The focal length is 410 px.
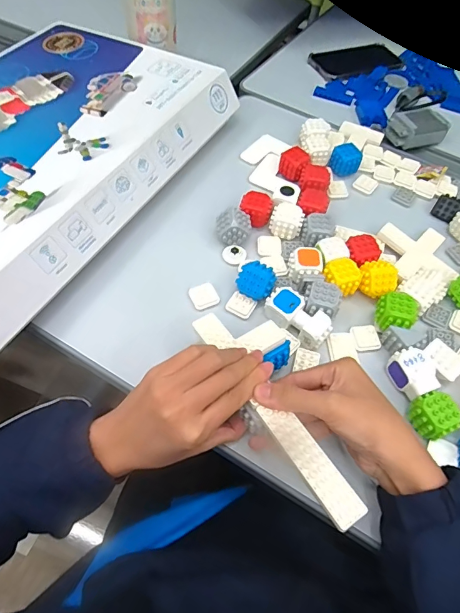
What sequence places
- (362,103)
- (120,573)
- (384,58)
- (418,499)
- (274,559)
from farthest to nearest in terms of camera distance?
(384,58) → (362,103) → (274,559) → (120,573) → (418,499)

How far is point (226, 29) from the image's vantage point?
2.771 ft

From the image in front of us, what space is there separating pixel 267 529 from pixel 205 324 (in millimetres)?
237

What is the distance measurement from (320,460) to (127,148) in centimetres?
37.9

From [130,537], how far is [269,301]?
29.3cm

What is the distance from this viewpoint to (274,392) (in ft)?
1.060

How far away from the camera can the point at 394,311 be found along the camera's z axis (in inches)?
16.09

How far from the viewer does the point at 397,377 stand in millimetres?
396

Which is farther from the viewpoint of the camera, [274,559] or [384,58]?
[384,58]

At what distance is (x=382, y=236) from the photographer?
0.492 metres

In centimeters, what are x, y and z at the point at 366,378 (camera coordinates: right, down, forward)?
(10.8, 5.7, 32.7)

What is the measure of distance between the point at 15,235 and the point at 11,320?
0.081m

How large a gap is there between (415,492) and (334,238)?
0.904 ft

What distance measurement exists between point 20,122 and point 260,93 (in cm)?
38.2

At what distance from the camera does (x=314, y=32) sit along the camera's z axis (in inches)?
30.39

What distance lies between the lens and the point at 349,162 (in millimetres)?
549

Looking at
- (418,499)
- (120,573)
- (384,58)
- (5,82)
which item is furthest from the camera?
(384,58)

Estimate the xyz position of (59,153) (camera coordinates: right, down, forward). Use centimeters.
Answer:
(-19.1, -17.1, 46.2)

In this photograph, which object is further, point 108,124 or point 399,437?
point 108,124

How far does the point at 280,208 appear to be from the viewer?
1.590 feet

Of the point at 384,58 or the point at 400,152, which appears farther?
the point at 384,58

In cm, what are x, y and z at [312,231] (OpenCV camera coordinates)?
(9.5, -8.7, 47.4)

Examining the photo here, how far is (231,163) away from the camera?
0.571 metres
